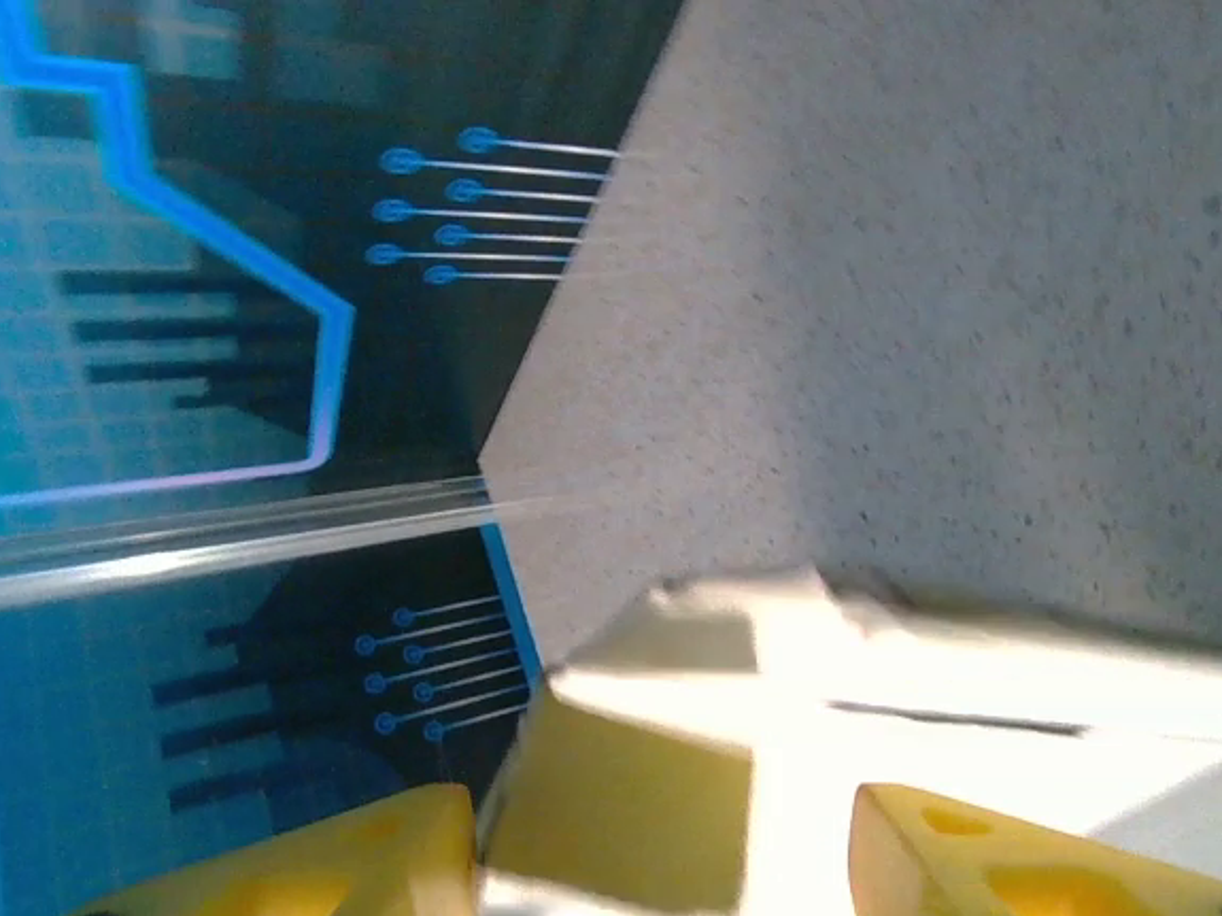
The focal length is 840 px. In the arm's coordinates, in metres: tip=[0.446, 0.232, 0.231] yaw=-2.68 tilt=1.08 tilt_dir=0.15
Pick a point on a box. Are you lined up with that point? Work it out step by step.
Box: pixel (613, 798)
Spot straight below the gripper: (661, 827)
Offset right in the image ≈ -0.003 m
Offset up in the image ≈ 0.004 m
Image right, in the arm's axes = (cos(yaw), sin(yaw)) = (cos(-2.68), sin(-2.68)) = (-0.895, -0.445)
Image up, in the arm's axes = (-sin(yaw), cos(yaw)) = (0.445, -0.895)
Move = offset right × image right + offset up × image up = -0.003 × (-0.895, -0.445) + 0.004 × (0.445, -0.895) = (0.004, -0.002) m
Target = tip + move = (0.446, 0.232) + (0.004, -0.002) = (0.450, 0.230) m
Distance to move = √(0.004² + (-0.002)²) = 0.004 m
Lined up (within 0.02 m)? 0.004 < 0.02, so yes
